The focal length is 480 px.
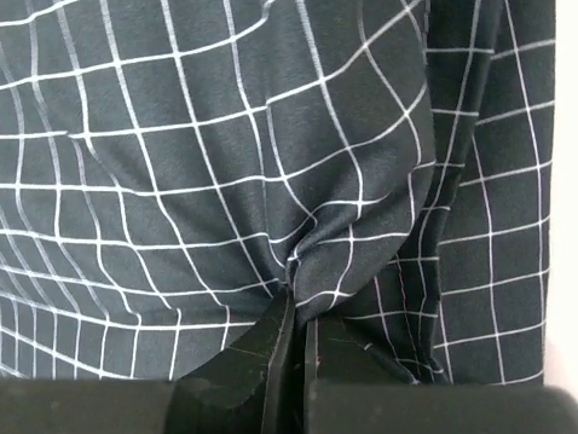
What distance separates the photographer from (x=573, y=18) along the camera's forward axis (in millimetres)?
143

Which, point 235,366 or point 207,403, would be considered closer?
point 207,403

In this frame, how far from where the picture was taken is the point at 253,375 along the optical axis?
0.262ft

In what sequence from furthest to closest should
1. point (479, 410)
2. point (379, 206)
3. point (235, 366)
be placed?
point (379, 206), point (235, 366), point (479, 410)

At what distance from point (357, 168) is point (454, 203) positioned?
0.050 m

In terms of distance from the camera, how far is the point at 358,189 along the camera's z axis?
0.378 feet

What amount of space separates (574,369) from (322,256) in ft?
0.365

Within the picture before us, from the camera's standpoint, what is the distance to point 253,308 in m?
0.148

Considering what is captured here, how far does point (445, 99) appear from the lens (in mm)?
139

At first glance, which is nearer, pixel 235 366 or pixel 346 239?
pixel 235 366

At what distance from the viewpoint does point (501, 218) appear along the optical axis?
0.483ft

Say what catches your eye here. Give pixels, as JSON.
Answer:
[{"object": "pillowcase", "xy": [169, 131]}]

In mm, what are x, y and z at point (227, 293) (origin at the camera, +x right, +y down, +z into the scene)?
(-18, 23, 146)

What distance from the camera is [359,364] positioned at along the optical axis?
0.276 feet

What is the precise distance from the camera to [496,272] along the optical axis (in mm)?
151

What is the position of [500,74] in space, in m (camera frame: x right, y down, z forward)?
(0.063, -0.042, 0.138)

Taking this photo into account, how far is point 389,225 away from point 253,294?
0.166 feet

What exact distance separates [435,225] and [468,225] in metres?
0.012
